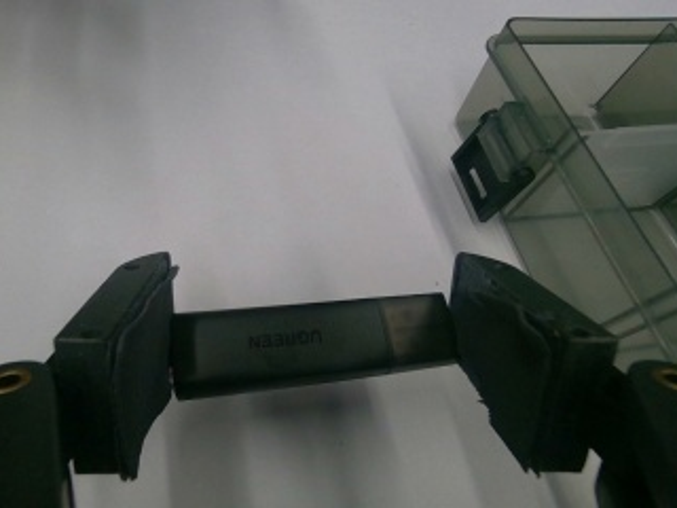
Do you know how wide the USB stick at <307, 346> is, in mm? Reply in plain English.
A gripper closing on the USB stick at <307, 346> needs an opening of about 15 millimetres.

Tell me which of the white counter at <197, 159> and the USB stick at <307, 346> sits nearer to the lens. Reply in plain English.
Measured from the camera, the closer of the white counter at <197, 159> and the USB stick at <307, 346> is the USB stick.

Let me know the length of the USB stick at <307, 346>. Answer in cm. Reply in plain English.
The actual length of the USB stick at <307, 346> is close to 5.4 centimetres.

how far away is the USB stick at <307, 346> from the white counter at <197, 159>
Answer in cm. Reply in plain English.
As the crow flies, the white counter at <197, 159> to the USB stick at <307, 346> is 9.1 centimetres.

